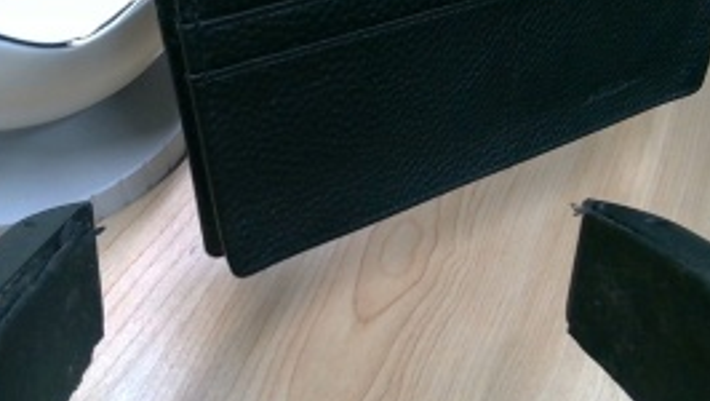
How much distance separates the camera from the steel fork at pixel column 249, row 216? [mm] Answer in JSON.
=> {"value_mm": null}
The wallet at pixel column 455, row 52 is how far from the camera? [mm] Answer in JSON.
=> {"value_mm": 156}
